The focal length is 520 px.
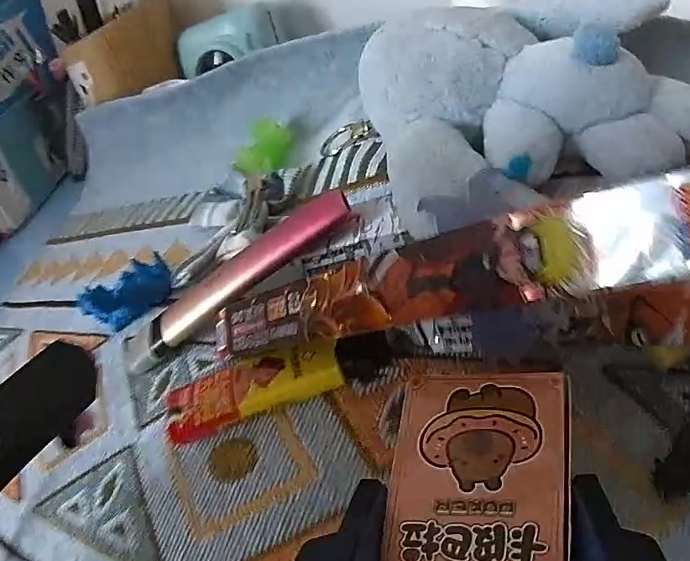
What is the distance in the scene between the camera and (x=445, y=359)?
0.16 m

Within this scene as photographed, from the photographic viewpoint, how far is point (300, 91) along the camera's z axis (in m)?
0.29

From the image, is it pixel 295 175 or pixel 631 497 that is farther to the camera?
pixel 295 175

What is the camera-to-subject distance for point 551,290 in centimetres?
9.2

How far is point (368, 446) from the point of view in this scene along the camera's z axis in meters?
0.14

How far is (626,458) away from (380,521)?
0.215 feet

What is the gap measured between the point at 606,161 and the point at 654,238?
75mm

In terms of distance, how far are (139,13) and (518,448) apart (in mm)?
380

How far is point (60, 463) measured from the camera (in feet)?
0.61

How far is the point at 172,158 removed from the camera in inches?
13.08

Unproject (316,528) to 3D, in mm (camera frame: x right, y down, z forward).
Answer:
(-10, 66, 130)

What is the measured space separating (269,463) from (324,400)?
1.04 inches

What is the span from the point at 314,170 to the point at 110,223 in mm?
166

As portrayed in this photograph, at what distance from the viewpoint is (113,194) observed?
0.35 m

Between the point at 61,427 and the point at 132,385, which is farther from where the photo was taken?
the point at 132,385

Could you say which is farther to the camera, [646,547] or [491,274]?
[491,274]

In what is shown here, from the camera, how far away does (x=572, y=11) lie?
17.7 centimetres

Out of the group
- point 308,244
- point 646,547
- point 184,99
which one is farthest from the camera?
point 184,99

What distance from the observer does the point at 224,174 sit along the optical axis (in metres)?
0.30

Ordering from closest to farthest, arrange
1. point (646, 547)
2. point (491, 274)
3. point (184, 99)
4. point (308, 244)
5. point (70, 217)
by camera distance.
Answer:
point (646, 547)
point (491, 274)
point (308, 244)
point (184, 99)
point (70, 217)

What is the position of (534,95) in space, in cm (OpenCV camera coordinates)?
(5.7, -6.1, 15.1)

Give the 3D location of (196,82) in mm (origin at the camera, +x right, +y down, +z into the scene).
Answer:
(-100, -127, 309)

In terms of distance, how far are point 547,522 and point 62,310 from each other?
27.8 centimetres
